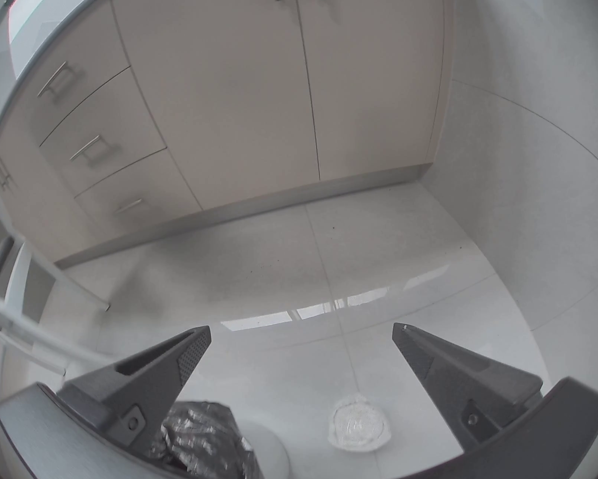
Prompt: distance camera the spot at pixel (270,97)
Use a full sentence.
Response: The camera's distance to the spot at pixel (270,97) comes out to 36.8 centimetres.

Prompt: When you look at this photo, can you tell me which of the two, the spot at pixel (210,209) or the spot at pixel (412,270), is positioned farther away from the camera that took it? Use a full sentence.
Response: As for the spot at pixel (210,209) and the spot at pixel (412,270), the farther away is the spot at pixel (210,209).

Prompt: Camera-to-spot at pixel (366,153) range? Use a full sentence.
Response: The camera depth at the spot at pixel (366,153) is 51.2 centimetres.

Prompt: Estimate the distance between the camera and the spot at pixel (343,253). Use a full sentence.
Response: Looking through the camera, the spot at pixel (343,253) is about 52.6 centimetres away.

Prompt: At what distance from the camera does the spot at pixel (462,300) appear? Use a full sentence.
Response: The camera's distance to the spot at pixel (462,300) comes out to 37.6 centimetres.

